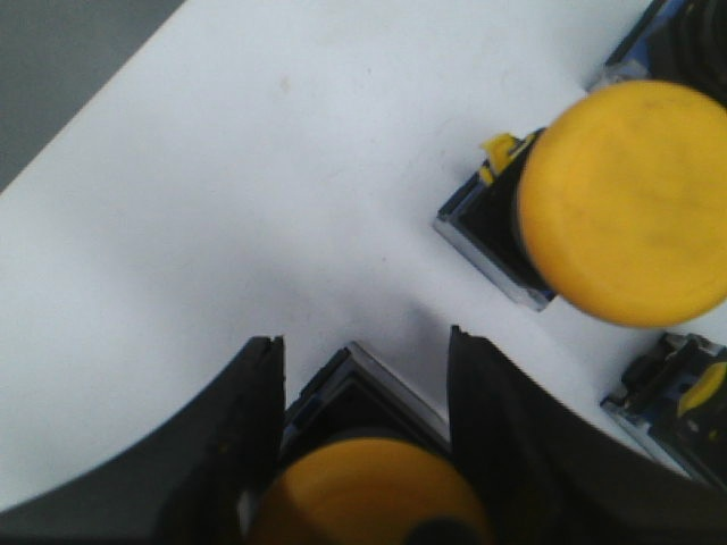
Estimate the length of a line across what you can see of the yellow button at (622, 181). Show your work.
Real span ≈ 3.7 cm
Edge pixels: (622, 83), (622, 324)
Apparent span = 324 − 83 = 241 px
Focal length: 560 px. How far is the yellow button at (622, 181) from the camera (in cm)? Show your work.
Depth = focal length × real span / apparent span = 560 × 3.7 / 241 = 8.6 cm
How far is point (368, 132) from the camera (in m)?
0.158
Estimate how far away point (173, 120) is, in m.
0.154
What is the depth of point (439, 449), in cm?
14.5
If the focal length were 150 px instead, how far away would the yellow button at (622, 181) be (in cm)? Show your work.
Depth = focal length × real span / apparent span = 150 × 3.7 / 241 = 2.3 cm
